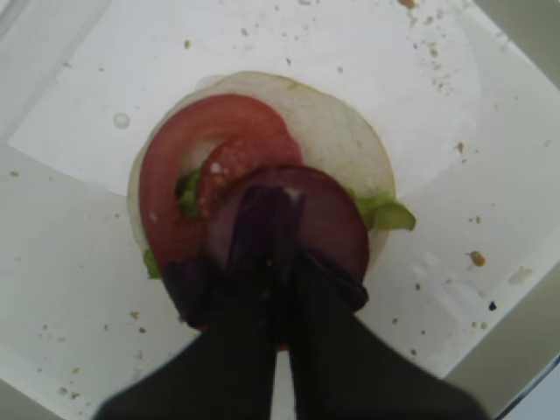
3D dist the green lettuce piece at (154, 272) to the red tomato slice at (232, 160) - 4.8 cm
